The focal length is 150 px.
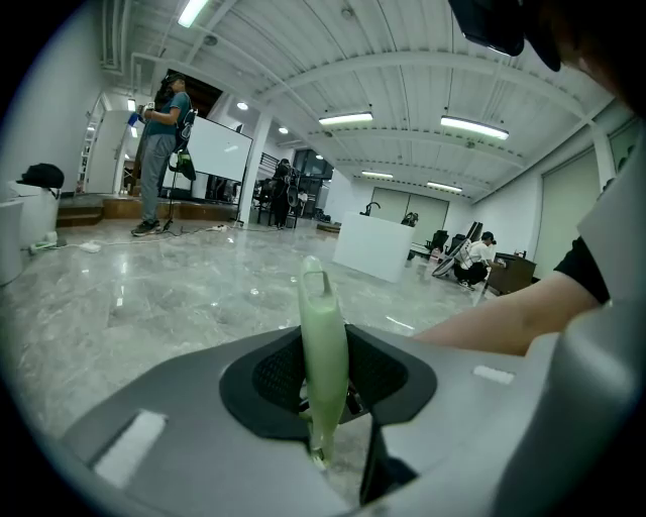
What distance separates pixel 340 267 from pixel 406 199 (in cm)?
594.4

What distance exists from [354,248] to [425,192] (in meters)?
5.971

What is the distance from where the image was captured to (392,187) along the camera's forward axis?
5.988 meters

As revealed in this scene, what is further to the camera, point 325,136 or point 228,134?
point 325,136

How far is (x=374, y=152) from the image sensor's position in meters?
4.122

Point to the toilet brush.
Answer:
[323,348]

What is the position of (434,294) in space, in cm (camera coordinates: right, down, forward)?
(107.9, 40.8, 129.7)

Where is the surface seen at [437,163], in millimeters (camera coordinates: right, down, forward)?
(3223, -2613, 3419)

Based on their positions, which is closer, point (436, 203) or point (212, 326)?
point (212, 326)

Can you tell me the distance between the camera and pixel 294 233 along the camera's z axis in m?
3.120

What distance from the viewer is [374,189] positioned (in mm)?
6374

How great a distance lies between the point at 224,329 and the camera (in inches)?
17.55

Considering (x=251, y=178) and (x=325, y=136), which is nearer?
(x=251, y=178)

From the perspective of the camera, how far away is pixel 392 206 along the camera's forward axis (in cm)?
616.1

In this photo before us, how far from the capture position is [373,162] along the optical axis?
4817 millimetres

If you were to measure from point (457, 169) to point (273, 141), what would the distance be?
9.833m

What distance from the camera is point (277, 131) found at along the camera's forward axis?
6.842 m

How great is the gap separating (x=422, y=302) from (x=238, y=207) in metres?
3.319
